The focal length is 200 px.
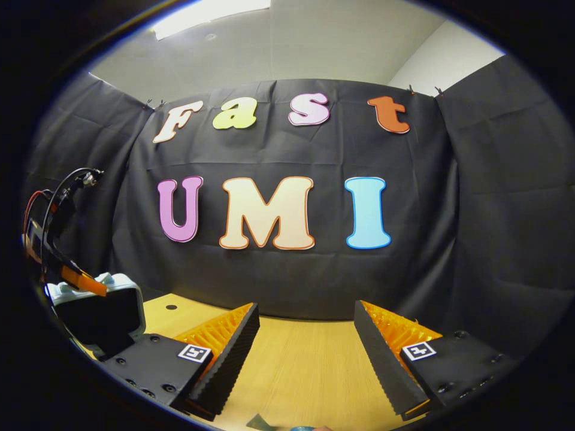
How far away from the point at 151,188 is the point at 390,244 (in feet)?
3.707

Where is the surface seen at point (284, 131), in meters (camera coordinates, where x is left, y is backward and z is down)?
(0.020, -0.789, -0.425)

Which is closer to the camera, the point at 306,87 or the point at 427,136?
the point at 427,136

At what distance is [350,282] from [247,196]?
54.6 centimetres

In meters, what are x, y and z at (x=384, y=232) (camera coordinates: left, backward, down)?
(-0.372, -0.666, 0.074)

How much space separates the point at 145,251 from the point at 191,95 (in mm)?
1112

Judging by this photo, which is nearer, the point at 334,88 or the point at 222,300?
the point at 222,300

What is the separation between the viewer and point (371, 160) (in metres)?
0.719

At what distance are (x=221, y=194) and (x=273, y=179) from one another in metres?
0.219

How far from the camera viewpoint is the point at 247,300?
2.285 ft

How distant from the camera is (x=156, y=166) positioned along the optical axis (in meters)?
0.805

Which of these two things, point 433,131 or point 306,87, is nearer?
point 433,131

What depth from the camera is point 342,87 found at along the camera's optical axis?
0.792 metres

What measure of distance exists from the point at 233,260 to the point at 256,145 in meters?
0.556

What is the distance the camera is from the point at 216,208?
0.737 meters

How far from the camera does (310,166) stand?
2.453 ft

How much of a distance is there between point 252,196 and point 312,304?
536 mm

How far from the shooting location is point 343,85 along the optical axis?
0.794 metres

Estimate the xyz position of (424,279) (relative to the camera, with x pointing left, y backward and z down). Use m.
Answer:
(-0.605, -0.650, 0.324)

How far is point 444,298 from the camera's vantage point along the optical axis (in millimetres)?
613

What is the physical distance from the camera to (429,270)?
650 mm
